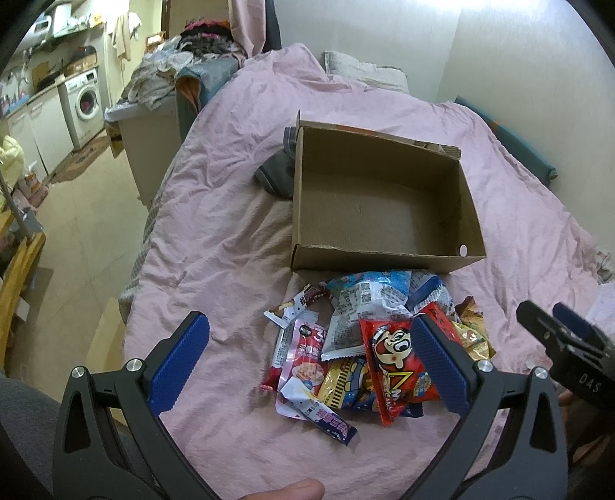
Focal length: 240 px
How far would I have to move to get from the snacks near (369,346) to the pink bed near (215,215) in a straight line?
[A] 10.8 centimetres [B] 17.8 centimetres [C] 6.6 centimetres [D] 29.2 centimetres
[D] 29.2 centimetres

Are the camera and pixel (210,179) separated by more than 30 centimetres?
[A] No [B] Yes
[B] Yes

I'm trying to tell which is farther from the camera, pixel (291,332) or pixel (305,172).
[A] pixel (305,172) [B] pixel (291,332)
[A] pixel (305,172)

